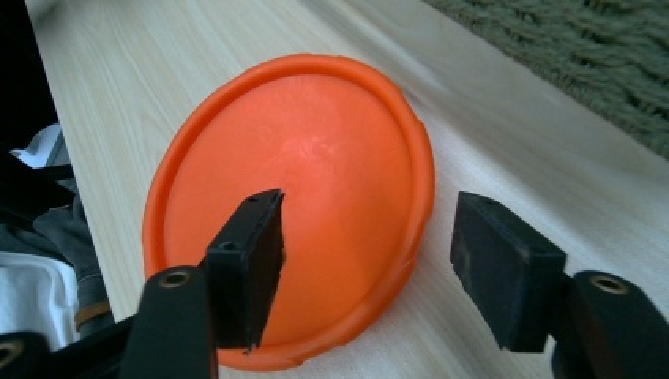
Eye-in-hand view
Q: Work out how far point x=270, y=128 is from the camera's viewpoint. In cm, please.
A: approx. 18 cm
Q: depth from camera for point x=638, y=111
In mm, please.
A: approx. 119 mm
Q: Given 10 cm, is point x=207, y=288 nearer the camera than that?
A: yes
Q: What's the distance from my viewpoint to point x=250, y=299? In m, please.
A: approx. 0.07 m
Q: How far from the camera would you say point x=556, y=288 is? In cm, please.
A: approx. 7 cm
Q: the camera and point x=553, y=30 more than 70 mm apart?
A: yes
